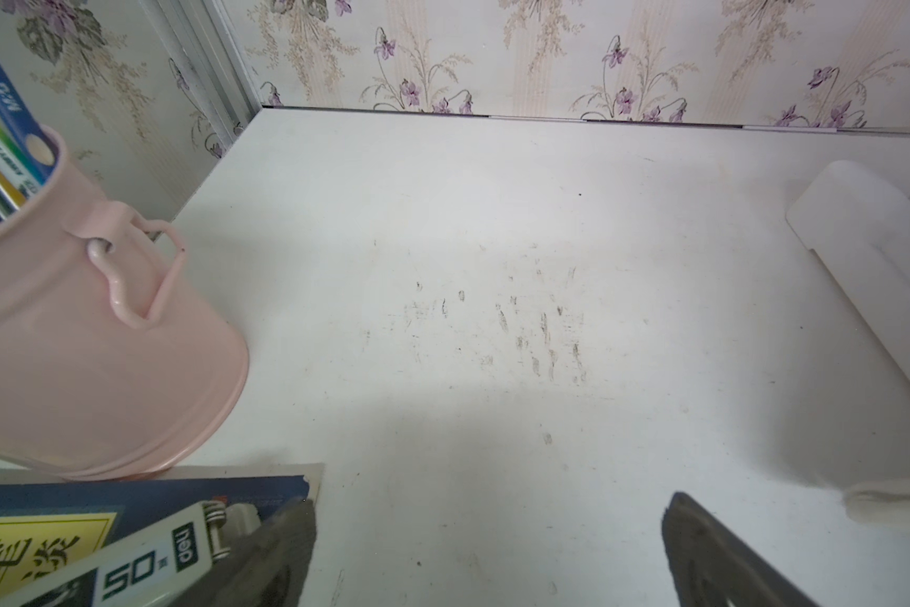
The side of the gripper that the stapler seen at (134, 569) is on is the left.
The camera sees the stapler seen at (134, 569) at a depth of 4 in.
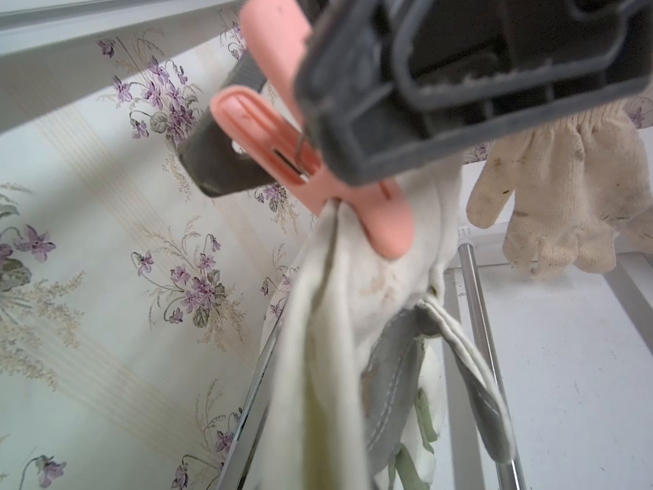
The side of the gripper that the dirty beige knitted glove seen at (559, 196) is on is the right.
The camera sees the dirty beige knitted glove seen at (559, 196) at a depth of 10 in.
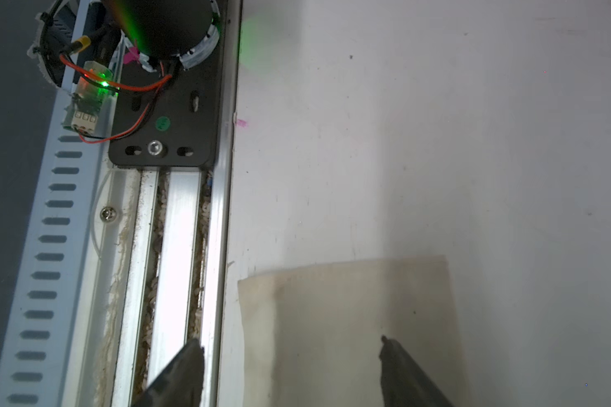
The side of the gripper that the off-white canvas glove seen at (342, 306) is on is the right.
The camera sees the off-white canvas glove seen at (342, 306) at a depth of 6 in.
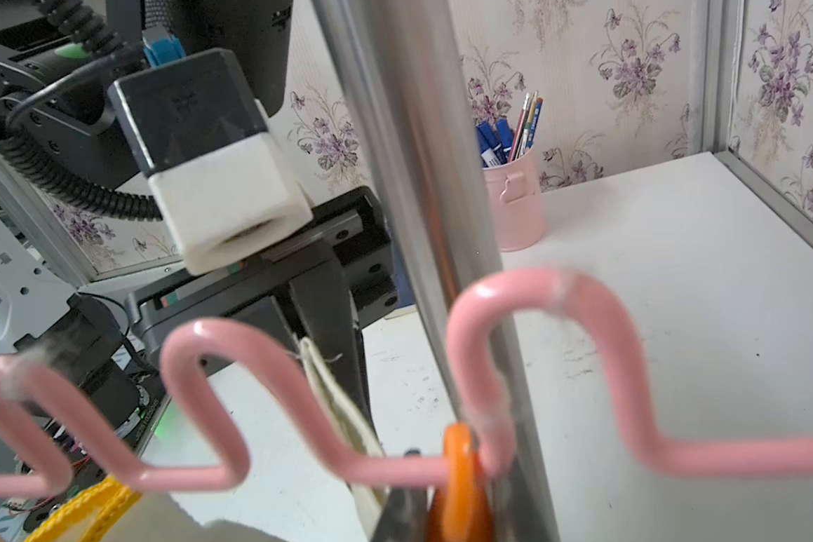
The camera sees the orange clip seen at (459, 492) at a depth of 3 in.
